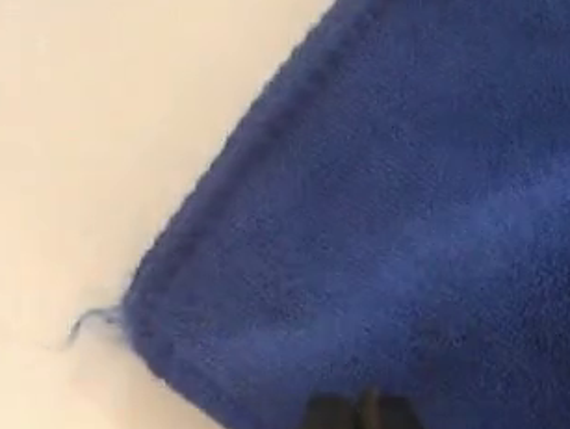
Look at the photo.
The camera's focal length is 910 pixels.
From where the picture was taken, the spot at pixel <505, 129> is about 0.186 meters away.
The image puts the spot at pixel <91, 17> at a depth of 0.211 meters.
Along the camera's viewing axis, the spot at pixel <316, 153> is 0.193 meters out.
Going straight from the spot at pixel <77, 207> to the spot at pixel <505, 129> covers 0.093 meters.
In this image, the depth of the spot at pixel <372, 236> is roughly 0.184 meters.
